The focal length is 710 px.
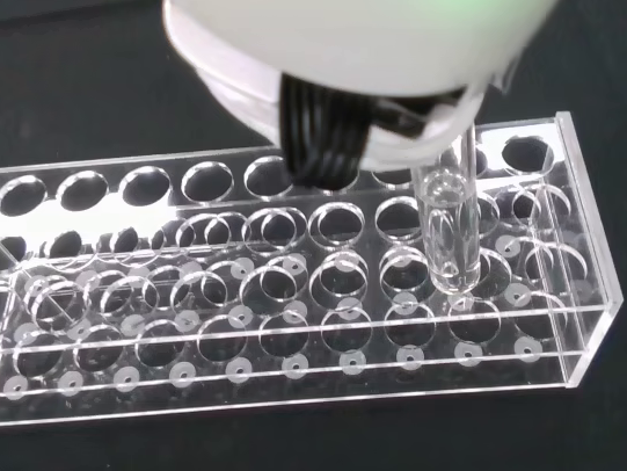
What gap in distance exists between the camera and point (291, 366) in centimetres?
29.2

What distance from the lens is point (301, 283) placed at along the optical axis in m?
0.305

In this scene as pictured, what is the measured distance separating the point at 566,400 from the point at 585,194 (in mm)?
88

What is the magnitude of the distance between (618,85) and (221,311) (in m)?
0.229

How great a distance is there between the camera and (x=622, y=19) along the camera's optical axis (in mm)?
386

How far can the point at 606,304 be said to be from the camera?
221 mm

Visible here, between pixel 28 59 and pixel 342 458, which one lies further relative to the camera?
pixel 28 59

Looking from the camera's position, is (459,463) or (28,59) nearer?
(459,463)

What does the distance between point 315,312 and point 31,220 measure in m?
0.117

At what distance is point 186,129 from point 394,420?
7.49 inches

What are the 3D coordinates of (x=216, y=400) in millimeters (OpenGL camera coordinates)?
(-40, -68, -292)

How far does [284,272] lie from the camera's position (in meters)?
0.303

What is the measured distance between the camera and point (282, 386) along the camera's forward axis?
0.956 ft

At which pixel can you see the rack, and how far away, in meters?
[288,285], 0.307 meters

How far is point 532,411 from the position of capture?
0.904 feet

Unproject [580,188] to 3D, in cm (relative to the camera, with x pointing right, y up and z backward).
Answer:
(9.0, 1.6, -24.0)

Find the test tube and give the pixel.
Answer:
[450, 232]

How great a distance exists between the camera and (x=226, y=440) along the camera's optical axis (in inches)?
11.15

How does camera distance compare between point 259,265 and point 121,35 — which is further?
point 121,35
